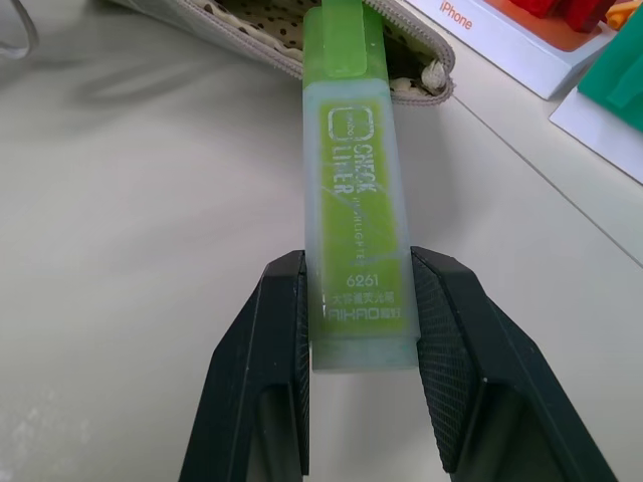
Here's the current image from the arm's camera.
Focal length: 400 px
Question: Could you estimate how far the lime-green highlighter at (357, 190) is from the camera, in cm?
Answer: 9.5 centimetres.

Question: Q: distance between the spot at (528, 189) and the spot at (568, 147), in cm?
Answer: 6.4 centimetres.

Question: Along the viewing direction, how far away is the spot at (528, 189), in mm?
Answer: 228 millimetres.

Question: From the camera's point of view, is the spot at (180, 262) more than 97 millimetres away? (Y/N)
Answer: Y.

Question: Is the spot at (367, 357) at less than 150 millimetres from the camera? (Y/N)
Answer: Y.

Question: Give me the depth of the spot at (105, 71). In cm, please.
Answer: 20.2 centimetres.

